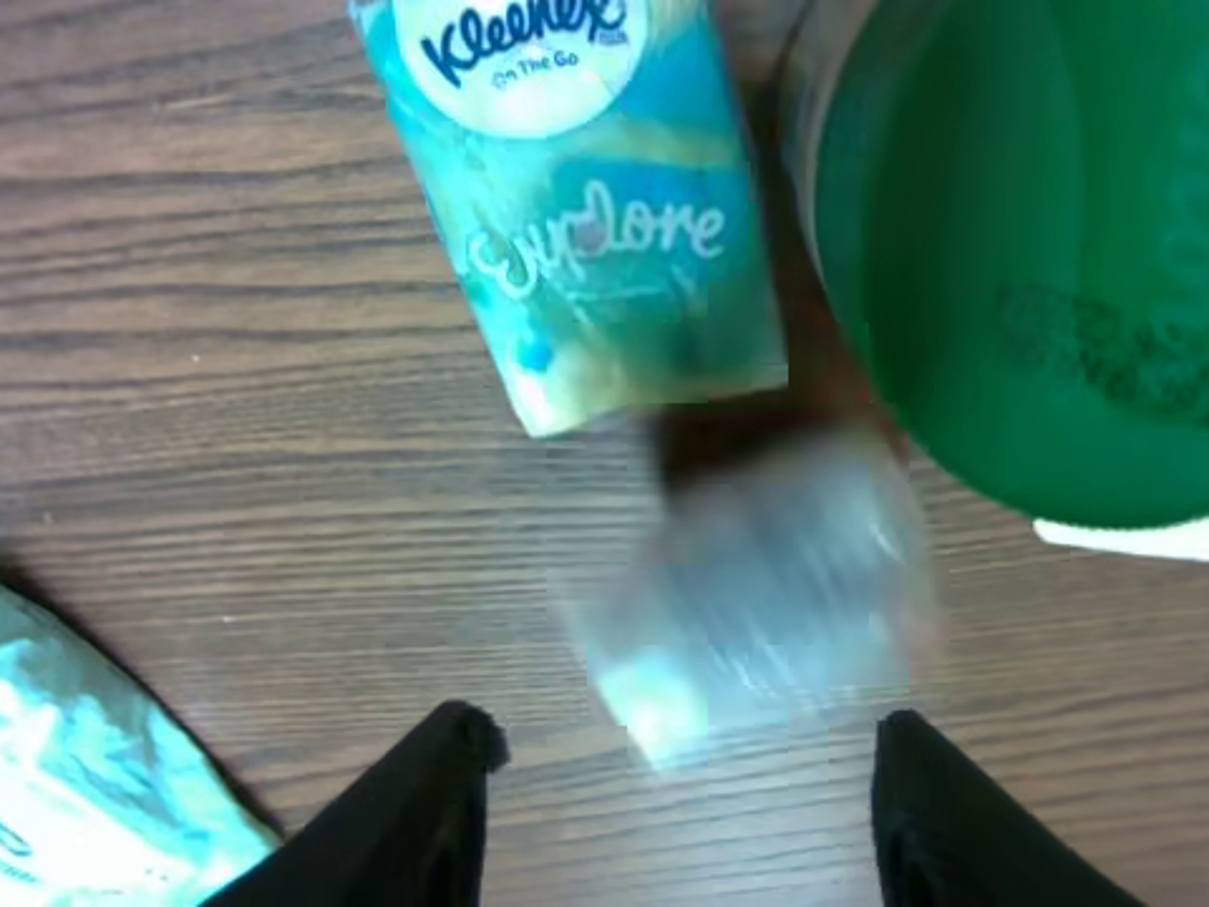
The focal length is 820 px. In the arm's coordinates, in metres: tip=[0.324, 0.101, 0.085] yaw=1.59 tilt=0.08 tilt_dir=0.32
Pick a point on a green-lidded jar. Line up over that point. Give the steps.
Green-lidded jar: at (1157, 200)
Going straight down, the gripper lands at: (692, 401)
Gap right in the image ~ 0.041 m
Gap up in the image ~ 0.060 m
Image right, in the arm's axes = (cos(yaw), sin(yaw)) = (cos(1.59), sin(1.59)) = (-0.019, 1.000)
Image up, in the arm's axes = (-sin(yaw), cos(yaw)) = (-1.000, -0.019)
Move = gap right * image right + gap up * image up = 0.041 * (-0.019, 1.000) + 0.060 * (-1.000, -0.019) = (-0.061, 0.040) m
New position = tip + move = (0.324, 0.101) + (-0.061, 0.040) = (0.263, 0.141) m
Length of the move = sqrt((-0.061)**2 + 0.040**2) = 0.073 m
Already lined up (within 0.02 m)? 0.073 >= 0.02, so no
